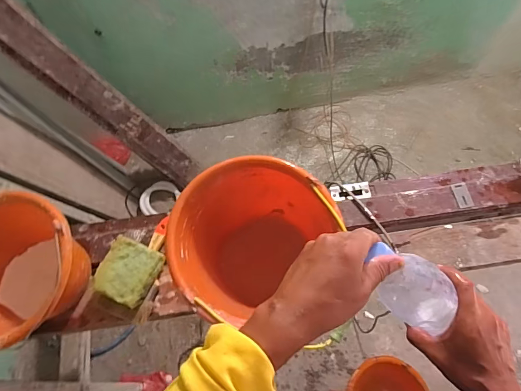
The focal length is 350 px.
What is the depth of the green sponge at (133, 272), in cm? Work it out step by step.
Edges: (142, 243), (113, 302)
True span ≈ 13.1 cm
Span in pixels = √((142 − 113)² + (302 − 243)²) = 66 px
Depth = focal length × true span / span in pixels = 350 × 13.1 / 66 = 69.5 cm
